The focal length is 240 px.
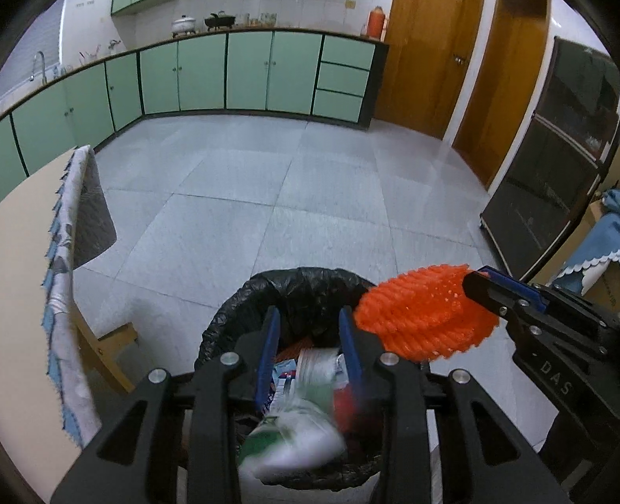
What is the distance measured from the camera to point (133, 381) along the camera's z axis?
436mm

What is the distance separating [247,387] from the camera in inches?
2.55

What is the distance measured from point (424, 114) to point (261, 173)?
1954 mm

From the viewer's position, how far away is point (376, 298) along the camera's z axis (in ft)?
0.528

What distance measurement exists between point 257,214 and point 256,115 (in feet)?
4.201

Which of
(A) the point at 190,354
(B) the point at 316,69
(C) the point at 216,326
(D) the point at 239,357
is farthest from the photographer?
(B) the point at 316,69

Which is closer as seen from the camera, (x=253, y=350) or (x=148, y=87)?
(x=253, y=350)

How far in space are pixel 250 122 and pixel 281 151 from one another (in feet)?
1.879

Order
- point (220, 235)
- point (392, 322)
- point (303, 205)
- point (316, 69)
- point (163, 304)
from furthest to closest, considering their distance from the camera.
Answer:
point (316, 69) → point (303, 205) → point (220, 235) → point (163, 304) → point (392, 322)

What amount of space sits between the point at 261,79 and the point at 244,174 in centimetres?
102.6

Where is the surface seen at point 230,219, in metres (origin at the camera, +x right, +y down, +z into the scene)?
(-0.299, -0.124, 0.874)

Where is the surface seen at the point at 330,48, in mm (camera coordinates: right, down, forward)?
(139, -1440, 1265)

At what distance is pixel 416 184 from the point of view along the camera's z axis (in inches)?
50.07

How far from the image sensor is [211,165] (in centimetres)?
112.3

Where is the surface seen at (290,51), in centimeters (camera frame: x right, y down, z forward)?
(-14.4, -144.8, 130.0)

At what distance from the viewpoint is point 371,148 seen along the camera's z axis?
1.513 meters

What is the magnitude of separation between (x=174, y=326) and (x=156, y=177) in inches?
33.82

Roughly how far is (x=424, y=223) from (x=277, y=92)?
144.5cm

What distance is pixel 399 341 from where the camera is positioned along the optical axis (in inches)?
5.39

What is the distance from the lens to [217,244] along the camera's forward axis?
2.569 ft

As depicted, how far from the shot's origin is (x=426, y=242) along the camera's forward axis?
940 mm

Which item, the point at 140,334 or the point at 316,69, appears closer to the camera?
the point at 140,334
